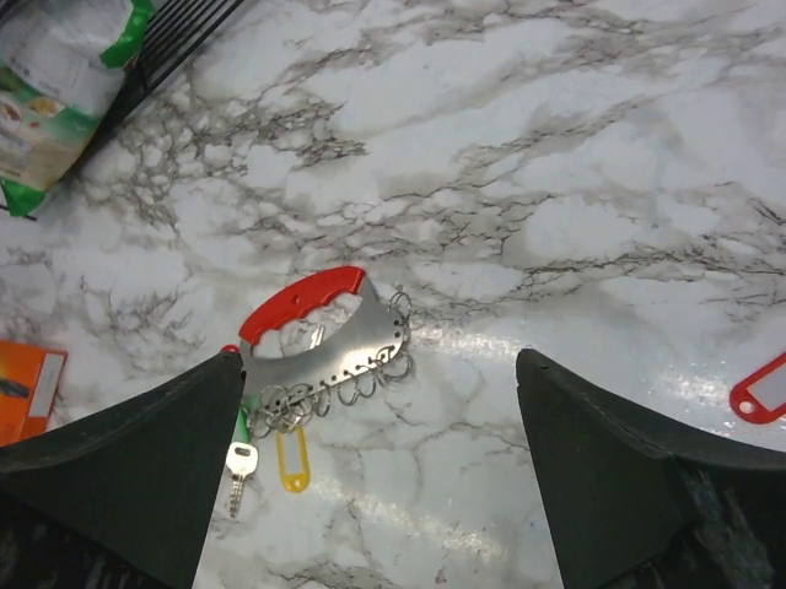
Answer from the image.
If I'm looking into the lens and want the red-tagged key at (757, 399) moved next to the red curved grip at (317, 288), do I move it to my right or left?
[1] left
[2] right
2

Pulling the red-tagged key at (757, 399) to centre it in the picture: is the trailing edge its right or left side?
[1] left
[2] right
2

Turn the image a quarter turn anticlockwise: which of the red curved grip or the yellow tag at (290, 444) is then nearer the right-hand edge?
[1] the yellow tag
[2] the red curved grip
1

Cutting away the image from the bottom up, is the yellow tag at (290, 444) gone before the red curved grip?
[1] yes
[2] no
1

